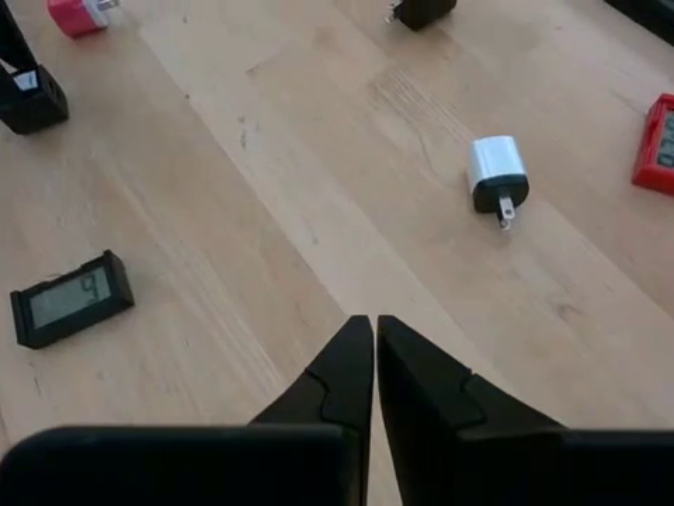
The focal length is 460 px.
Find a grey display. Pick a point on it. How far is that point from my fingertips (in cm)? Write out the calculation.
Where the fingertips would meet: at (370, 334), depth ≈ 10.9 cm
Grey display: at (62, 301), depth ≈ 26.2 cm
Ahead = object depth - fingertip depth = 26.2 - 10.9 = 15.3 cm
Right of the fingertips ≈ -16.4 cm
Down from the fingertips ≈ 0.8 cm
Distance = sqrt(ahead^2 + right^2 + down^2) = sqrt(15.3^2 + (-16.4)^2 + 0.8^2) = 22.4 cm
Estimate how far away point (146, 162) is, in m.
0.315
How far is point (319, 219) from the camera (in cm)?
28.4
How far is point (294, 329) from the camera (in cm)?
25.7
